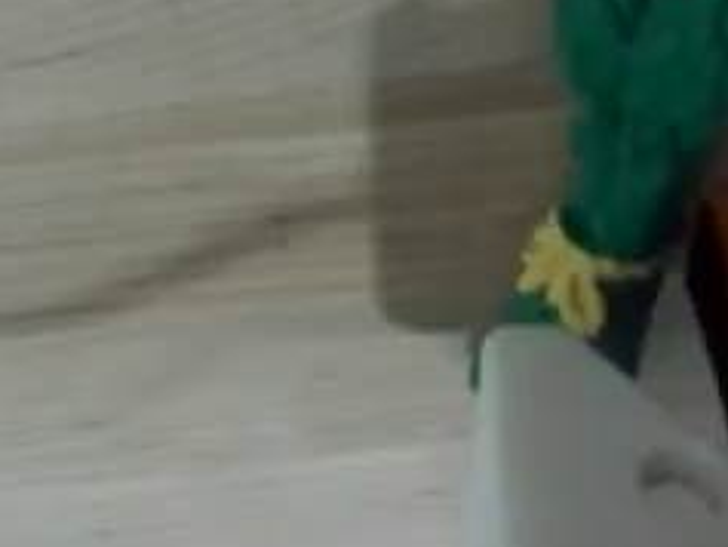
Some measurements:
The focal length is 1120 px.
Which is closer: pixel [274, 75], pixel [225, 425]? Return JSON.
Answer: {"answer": "pixel [274, 75]"}
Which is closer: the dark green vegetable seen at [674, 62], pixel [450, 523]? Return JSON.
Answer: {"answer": "dark green vegetable seen at [674, 62]"}
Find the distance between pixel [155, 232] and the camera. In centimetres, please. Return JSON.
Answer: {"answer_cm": 19.0}
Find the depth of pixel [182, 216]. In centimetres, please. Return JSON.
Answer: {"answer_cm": 18.8}
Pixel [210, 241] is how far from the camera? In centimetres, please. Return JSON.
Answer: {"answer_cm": 19.0}
